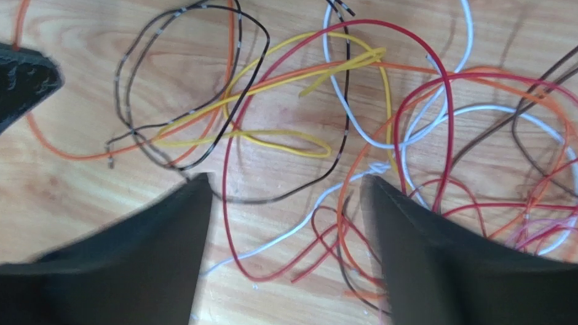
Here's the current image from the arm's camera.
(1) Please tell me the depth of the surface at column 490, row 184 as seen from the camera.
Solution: Approximately 8.1 inches.
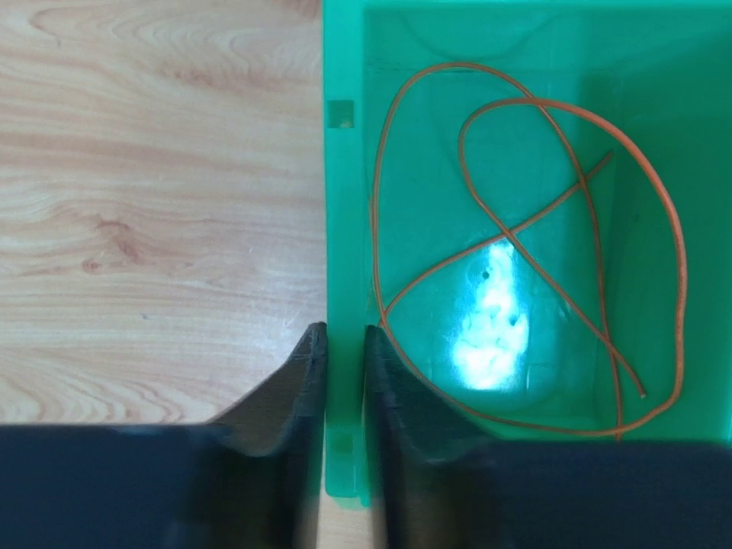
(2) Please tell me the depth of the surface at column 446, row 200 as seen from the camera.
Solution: Approximately 8.3 inches.
